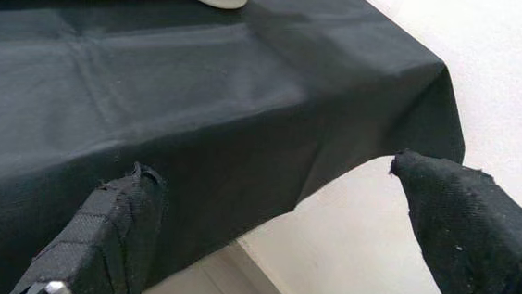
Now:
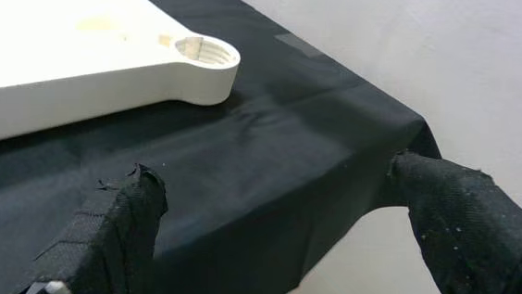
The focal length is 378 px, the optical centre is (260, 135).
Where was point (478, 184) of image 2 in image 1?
on the gripper
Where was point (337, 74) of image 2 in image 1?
[358, 8]
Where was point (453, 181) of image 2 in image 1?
on the gripper
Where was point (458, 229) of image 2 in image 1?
on the gripper
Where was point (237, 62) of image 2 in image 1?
out of view
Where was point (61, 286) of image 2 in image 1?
on the gripper
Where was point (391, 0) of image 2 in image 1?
out of view
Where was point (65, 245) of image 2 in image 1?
on the gripper
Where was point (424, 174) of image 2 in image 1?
on the gripper
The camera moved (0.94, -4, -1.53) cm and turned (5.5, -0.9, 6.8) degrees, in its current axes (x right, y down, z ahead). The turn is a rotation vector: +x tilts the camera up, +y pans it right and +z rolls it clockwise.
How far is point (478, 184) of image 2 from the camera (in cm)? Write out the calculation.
In image 1: it moves with the camera, so can't triangulate
Depth ~ 7.8 cm
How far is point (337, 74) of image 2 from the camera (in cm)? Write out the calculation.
In image 1: (358, 8)
Lens distortion: small
Corrected for the turn = (358, 8) rotated by (-5.5, 0.9, -6.8) degrees = (348, 36)
Parallax in y = 36 - 74 = -38 px
Pixels from centre = 36 - 135 = -99 px
Depth = (focal length * move down - pixels from centre * move ahead) / parallax = (378 * (-4) - (-99) * (-1.53)) / (-38) = (-1512 - 151.47) / (-38) = -1663.47 / (-38) = 43.8 cm
